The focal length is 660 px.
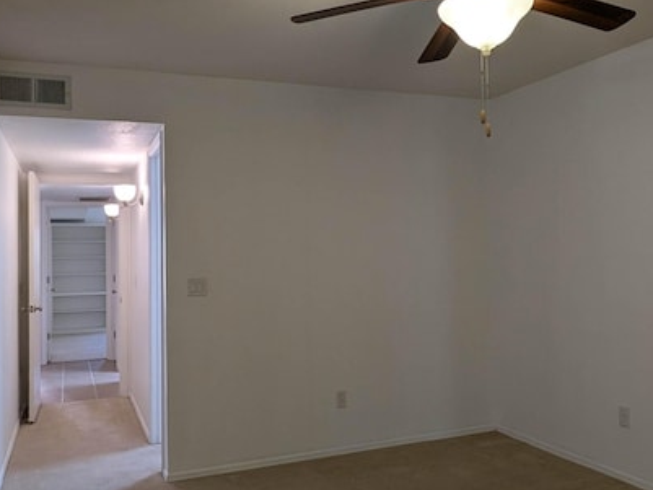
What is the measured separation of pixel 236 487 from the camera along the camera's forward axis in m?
3.98

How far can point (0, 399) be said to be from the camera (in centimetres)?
429

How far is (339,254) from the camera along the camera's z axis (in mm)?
4570

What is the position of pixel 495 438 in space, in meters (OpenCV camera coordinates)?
(1.21, 1.38, 4.64)

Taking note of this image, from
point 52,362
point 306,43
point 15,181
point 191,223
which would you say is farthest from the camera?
point 52,362

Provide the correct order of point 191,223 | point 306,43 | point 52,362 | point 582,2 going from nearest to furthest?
point 582,2 < point 306,43 < point 191,223 < point 52,362

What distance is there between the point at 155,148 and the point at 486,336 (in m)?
2.77

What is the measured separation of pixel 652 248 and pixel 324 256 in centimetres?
209

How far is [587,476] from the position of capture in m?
3.82

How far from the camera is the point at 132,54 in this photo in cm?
381

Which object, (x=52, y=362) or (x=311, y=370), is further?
(x=52, y=362)

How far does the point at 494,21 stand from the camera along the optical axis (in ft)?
6.44

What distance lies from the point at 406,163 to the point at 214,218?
142 centimetres

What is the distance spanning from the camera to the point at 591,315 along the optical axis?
3953 mm

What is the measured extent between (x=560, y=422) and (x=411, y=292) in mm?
1337

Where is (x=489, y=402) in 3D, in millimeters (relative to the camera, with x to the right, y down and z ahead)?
(1220, 1182, 4873)

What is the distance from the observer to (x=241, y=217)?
4351mm

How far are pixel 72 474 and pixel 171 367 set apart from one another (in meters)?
0.94

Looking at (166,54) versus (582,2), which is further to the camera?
(166,54)

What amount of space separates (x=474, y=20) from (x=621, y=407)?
272 cm

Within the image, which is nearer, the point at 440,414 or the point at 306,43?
the point at 306,43

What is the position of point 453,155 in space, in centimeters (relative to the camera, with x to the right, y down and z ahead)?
(95, -67, 485)

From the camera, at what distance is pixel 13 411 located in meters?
5.23
